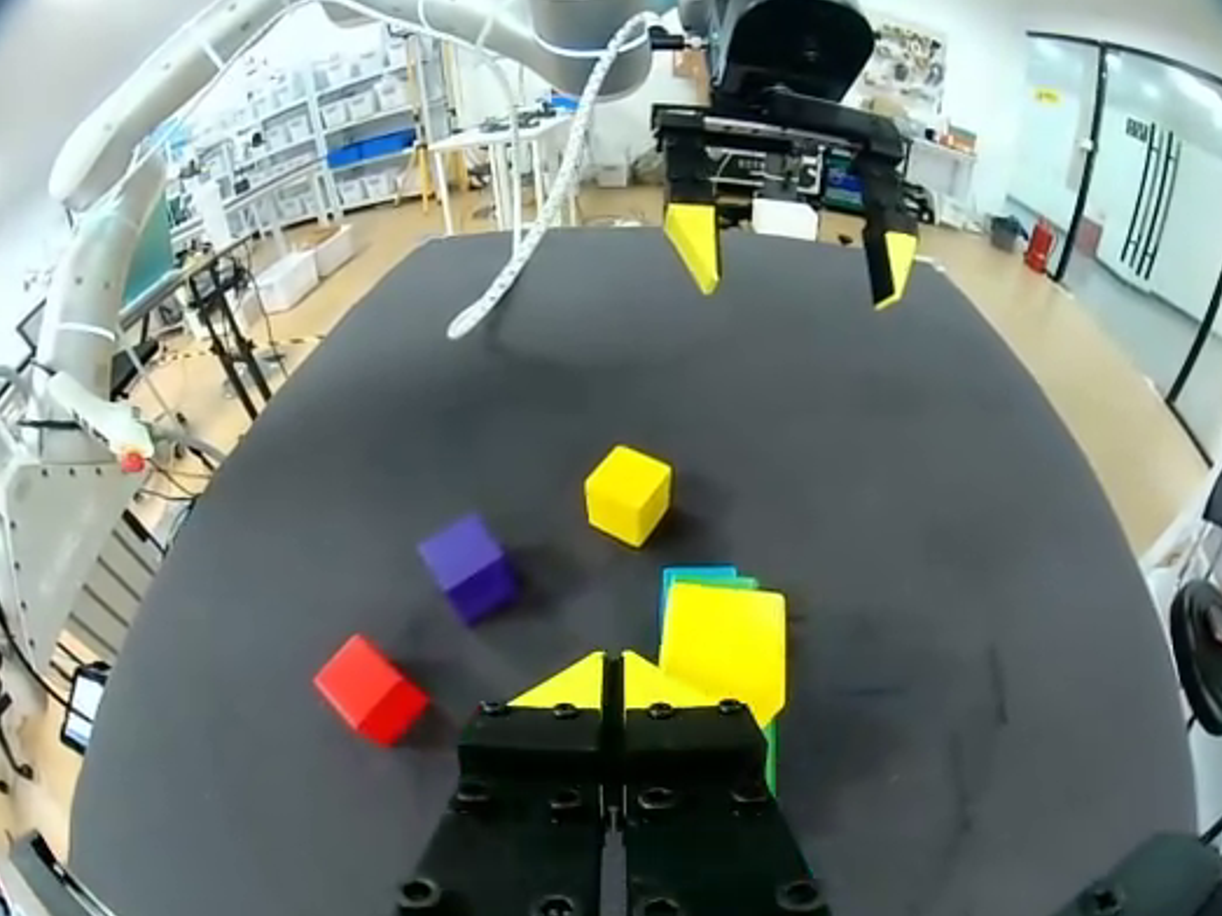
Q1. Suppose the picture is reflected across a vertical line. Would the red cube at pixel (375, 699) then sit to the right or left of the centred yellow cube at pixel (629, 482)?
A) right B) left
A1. A)

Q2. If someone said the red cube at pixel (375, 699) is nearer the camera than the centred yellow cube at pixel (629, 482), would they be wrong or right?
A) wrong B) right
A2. B)

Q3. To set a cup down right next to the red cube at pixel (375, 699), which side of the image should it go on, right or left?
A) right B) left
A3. B)

